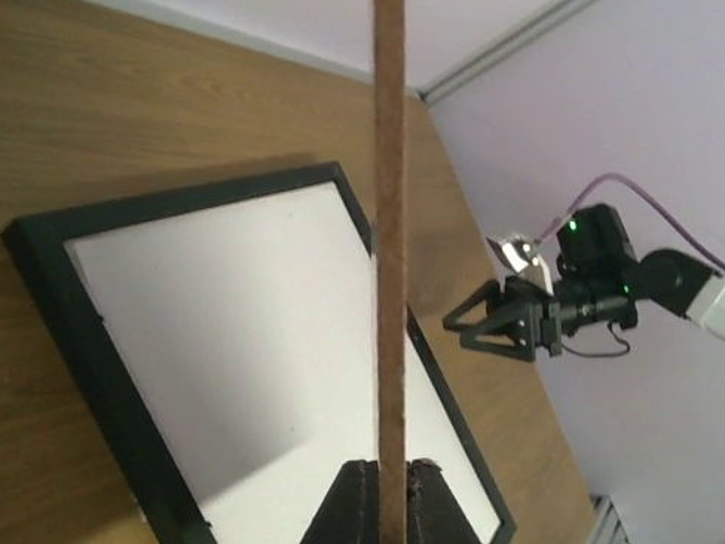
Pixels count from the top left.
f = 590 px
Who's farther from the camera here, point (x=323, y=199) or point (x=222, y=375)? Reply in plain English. Comparing point (x=323, y=199) with point (x=222, y=375), the object at greater depth is point (x=323, y=199).
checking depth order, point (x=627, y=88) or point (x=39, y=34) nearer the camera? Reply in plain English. Of the two, point (x=627, y=88) and point (x=39, y=34), the one nearest the camera is point (x=39, y=34).
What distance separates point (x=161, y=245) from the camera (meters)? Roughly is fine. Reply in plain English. In camera coordinates, point (x=161, y=245) has a depth of 0.42 meters.
